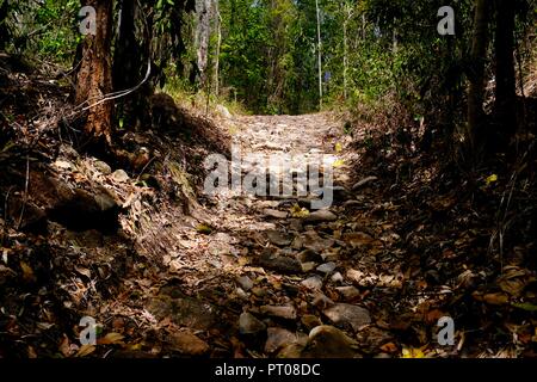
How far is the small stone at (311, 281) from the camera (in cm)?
307.8
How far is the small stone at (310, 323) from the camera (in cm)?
259.8
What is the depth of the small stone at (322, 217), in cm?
429.7
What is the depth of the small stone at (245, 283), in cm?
304.1
